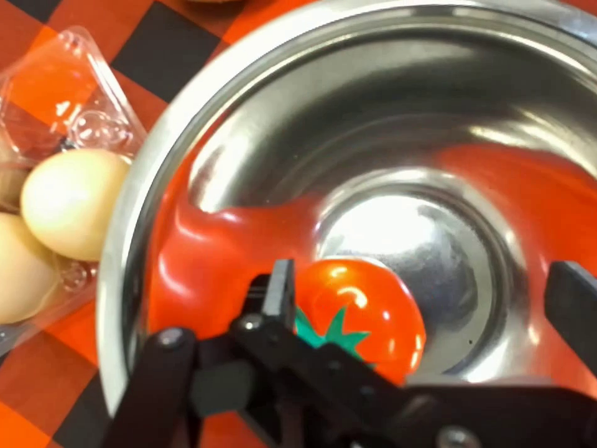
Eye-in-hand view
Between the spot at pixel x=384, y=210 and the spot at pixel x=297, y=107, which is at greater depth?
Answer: spot at pixel x=384, y=210
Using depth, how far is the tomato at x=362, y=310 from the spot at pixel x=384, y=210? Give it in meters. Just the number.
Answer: 0.048
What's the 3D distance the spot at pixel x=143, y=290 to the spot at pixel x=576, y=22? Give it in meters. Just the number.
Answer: 0.156
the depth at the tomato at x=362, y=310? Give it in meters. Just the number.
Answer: 0.174
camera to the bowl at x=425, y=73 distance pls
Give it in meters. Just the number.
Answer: 0.156
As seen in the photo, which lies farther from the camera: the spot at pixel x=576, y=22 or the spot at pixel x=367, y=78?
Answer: spot at pixel x=367, y=78
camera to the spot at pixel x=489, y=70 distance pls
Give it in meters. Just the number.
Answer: 0.148
